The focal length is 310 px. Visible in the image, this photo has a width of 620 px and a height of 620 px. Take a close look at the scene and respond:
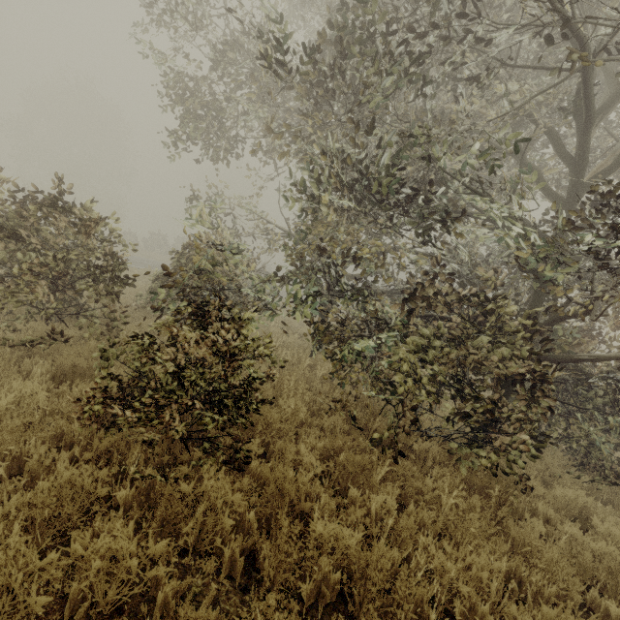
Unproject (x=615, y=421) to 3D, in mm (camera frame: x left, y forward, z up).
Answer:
(-5719, 5801, -2094)

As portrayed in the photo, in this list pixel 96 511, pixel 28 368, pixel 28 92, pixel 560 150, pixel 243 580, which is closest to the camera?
pixel 243 580

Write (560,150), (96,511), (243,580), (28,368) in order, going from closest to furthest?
(243,580) → (96,511) → (28,368) → (560,150)

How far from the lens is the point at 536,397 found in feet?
14.1

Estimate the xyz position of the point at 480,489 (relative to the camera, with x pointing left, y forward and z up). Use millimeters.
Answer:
(-2950, 5348, -3100)

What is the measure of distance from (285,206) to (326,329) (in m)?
2.46

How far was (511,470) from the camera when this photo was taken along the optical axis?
4449mm

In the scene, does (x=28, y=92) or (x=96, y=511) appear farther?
(x=28, y=92)

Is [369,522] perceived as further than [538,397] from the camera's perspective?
No

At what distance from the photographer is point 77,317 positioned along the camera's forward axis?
7.15m

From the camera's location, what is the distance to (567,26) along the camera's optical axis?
3.17 m

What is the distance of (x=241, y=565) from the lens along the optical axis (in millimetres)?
2869

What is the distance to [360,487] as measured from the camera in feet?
14.4

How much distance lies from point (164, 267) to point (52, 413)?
2523 millimetres

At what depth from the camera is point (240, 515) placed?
3271 mm

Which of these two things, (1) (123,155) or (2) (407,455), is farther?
(1) (123,155)

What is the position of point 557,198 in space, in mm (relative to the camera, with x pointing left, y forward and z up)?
(-4454, 5578, 2013)

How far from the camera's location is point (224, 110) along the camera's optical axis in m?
8.46

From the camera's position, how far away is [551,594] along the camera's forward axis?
3.48m

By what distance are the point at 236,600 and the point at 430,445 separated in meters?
4.05

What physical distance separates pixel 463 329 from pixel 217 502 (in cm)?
411
